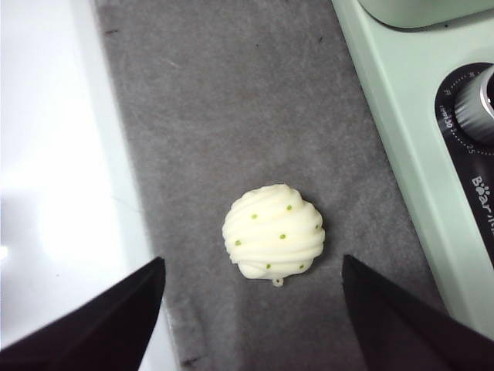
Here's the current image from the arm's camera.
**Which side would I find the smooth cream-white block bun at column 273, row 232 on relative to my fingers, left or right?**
Right

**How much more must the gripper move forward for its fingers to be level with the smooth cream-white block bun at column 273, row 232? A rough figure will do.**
About 6 cm

